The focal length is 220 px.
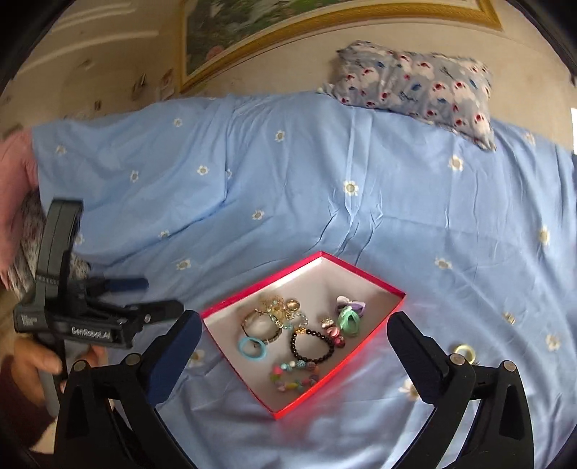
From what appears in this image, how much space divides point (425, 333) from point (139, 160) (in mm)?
1015

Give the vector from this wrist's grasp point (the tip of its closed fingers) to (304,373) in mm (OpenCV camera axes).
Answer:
(13, 131, 134)

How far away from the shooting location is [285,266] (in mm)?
478

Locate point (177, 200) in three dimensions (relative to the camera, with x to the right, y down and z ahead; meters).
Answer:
(-0.442, -0.182, 0.755)

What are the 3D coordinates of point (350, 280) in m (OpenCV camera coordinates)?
(0.113, 0.065, 0.427)

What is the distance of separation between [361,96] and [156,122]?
826mm

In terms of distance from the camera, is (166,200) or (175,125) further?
(175,125)

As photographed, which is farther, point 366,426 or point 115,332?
point 366,426

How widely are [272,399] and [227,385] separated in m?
0.065

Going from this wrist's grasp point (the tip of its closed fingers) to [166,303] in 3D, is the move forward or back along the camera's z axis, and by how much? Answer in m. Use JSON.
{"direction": "forward", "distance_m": 0.028}

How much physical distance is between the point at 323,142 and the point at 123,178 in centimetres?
72.2

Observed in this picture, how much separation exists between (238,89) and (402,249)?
4.001ft

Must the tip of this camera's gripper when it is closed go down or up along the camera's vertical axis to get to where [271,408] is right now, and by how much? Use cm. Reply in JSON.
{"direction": "down", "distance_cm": 15.8}

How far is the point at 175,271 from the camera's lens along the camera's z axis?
522mm

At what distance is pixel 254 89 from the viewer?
3.170 feet

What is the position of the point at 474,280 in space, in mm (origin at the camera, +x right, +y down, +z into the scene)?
(387, 70, 353)

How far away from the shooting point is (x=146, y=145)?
2.242 feet

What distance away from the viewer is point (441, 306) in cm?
31.7

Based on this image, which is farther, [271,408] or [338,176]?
[338,176]

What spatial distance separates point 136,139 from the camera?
0.643 metres

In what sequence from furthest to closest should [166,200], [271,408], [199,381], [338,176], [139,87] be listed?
1. [139,87]
2. [166,200]
3. [338,176]
4. [199,381]
5. [271,408]

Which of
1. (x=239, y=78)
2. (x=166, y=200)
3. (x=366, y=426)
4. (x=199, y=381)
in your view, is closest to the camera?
(x=366, y=426)

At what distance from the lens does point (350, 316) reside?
1.111ft

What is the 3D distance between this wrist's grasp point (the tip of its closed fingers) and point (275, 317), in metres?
0.232

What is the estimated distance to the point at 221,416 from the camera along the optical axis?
0.659ft

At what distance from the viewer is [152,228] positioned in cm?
65.9

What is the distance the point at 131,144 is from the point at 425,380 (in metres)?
0.995
